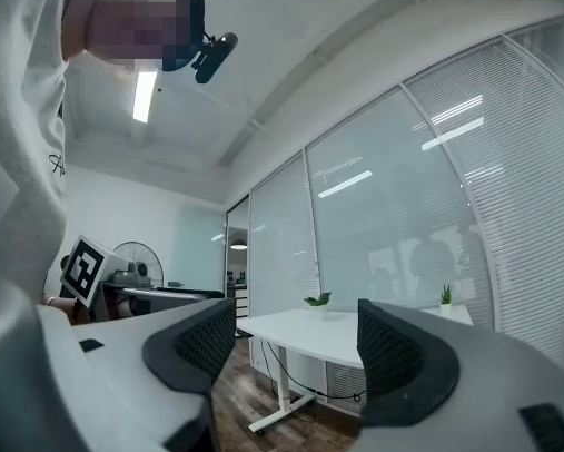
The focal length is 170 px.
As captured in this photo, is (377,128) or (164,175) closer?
(377,128)

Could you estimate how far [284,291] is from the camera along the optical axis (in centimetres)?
150.9

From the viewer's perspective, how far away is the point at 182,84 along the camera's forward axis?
1.653 meters

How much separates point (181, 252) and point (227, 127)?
6.765 feet

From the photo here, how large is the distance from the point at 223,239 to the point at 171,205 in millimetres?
1020

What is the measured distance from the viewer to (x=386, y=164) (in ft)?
3.165

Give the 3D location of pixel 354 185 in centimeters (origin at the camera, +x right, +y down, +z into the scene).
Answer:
(52.6, -29.6, 114.3)

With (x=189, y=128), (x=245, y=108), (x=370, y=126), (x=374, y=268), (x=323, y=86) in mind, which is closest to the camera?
(x=374, y=268)

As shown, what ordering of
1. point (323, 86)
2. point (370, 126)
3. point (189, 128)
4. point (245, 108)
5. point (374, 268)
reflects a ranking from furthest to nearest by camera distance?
1. point (189, 128)
2. point (245, 108)
3. point (323, 86)
4. point (370, 126)
5. point (374, 268)

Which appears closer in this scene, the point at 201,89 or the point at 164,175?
the point at 201,89

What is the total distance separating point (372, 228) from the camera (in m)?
0.998

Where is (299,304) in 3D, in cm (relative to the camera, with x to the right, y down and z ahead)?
(14.2, 65.7, 133.7)

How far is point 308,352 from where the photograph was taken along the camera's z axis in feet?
1.608

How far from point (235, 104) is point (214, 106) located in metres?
0.324

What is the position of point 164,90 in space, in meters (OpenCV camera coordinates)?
(-1.642, -1.802, 1.660)

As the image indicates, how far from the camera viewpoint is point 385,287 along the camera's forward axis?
870mm

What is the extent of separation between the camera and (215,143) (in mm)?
2715

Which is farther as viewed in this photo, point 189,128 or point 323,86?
point 189,128

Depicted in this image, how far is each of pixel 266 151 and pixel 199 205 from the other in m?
1.482

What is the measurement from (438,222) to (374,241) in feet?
1.303

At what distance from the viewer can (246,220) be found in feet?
9.101

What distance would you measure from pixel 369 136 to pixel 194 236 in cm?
269.1

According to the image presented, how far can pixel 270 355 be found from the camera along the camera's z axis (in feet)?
4.697
